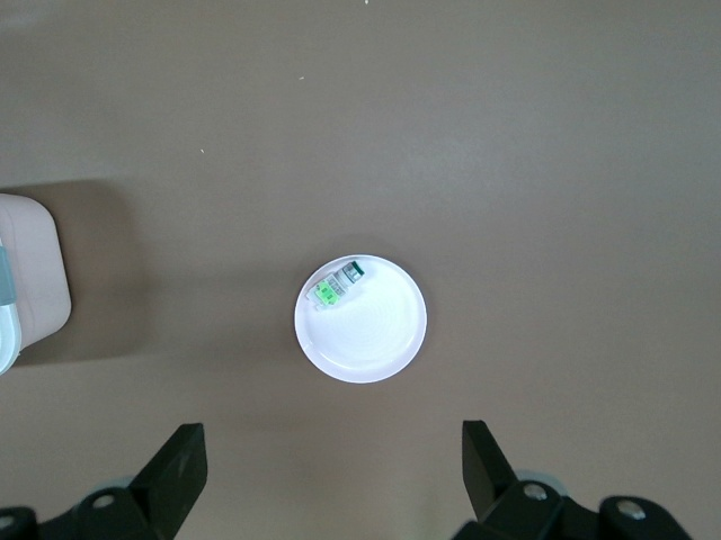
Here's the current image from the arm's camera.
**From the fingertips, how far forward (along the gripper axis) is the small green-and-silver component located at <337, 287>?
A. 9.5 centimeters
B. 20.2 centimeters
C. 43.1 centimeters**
C. 43.1 centimeters

